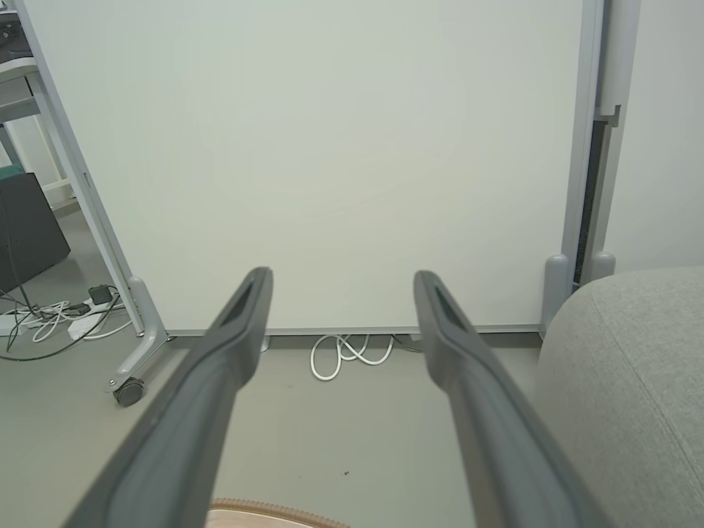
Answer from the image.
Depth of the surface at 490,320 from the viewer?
About 77.7 cm from the camera.
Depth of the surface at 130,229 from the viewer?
About 81.5 cm from the camera.
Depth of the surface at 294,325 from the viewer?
About 86.7 cm from the camera.
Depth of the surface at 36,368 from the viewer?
About 100.2 cm from the camera.
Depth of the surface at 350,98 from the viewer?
About 61.4 cm from the camera.
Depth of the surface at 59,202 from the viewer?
About 278.8 cm from the camera.
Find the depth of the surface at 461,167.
Looks like 63.8 cm.
